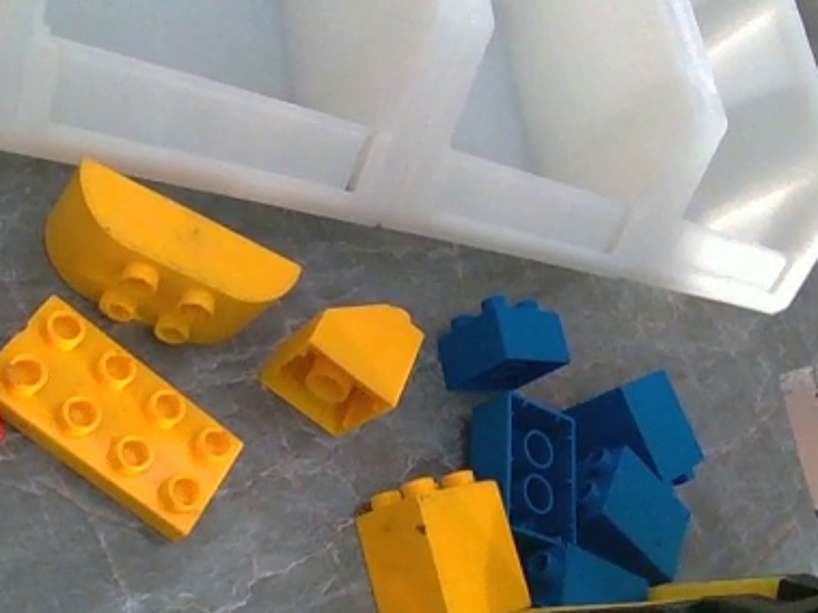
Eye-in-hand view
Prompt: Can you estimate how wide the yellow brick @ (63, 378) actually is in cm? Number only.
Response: 3.2

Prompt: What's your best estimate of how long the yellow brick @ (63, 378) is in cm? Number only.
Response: 6.2

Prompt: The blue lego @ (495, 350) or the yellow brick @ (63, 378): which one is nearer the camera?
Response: yellow brick

